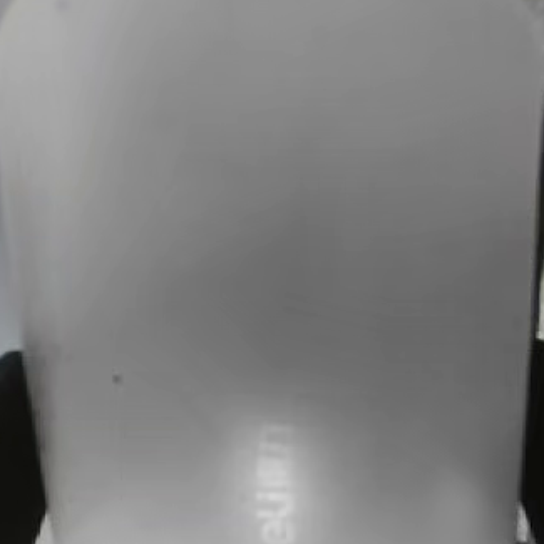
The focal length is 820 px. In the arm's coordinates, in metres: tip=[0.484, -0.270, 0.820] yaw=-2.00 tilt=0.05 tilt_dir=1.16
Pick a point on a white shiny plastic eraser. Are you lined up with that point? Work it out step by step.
White shiny plastic eraser: pixel (268, 308)
Where the gripper would land: (282, 401)
Gap right in the picture ≈ -0.001 m
Gap up in the picture ≈ 0.025 m
Picture right, in the arm's axes = (cos(yaw), sin(yaw)) = (cos(-2.00), sin(-2.00)) = (-0.416, -0.909)
Picture up, in the arm's axes = (-sin(yaw), cos(yaw)) = (0.909, -0.416)
Move = gap right × picture right + gap up × picture up = -0.001 × (-0.416, -0.909) + 0.025 × (0.909, -0.416) = (0.023, -0.009) m
New position = tip + move = (0.484, -0.270) + (0.023, -0.009) = (0.507, -0.279) m
Distance to move = √(0.023² + (-0.009)²) = 0.025 m
Lined up (within 0.02 m)? 0.025 ≥ 0.02, so no
